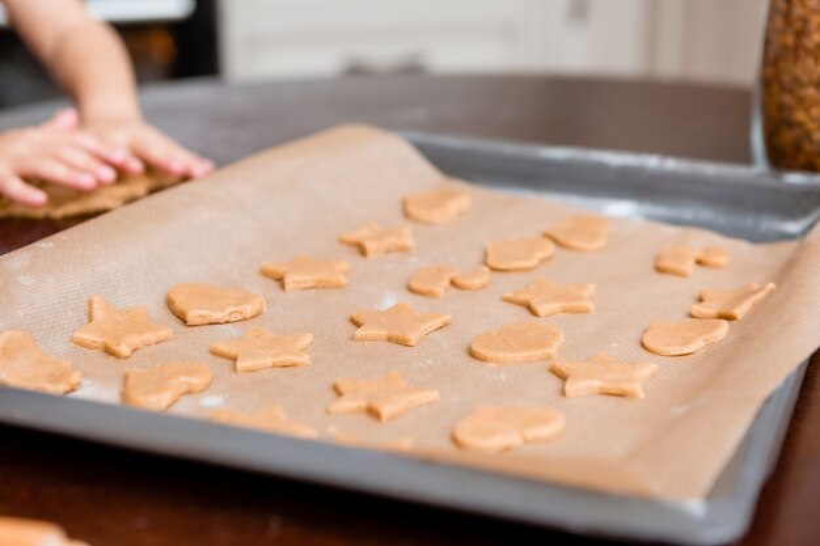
Input: How far does the camera sit from the raw cookie dough seen at [507, 427]?
a: 1307 millimeters b: 419 millimeters c: 740 millimeters d: 237 millimeters
Output: c
Input: distance from camera to point [563, 180]?
a: 2456 millimeters b: 1138 millimeters
Output: b
Input: Could you tell me how far apart point [170, 426] and the star-shaped dough cookie seen at [379, 397] really are?
a: 414 millimeters b: 221 millimeters c: 118 millimeters
Output: c
Input: Less than 1000 millimeters from the camera: is that where the heart-shaped dough cookie seen at [518, 343] is?
a: No b: Yes
Output: b
Input: In this picture, how far from the camera is the star-shaped dough cookie seen at [379, 397]?
a: 776 millimeters b: 1384 millimeters
Output: a
Input: Report the depth value at point [170, 426].
a: 697 millimeters b: 1522 millimeters
Output: a
Input: In this picture, how far from the camera is point [637, 401]?
a: 786 millimeters b: 385 millimeters
Output: a
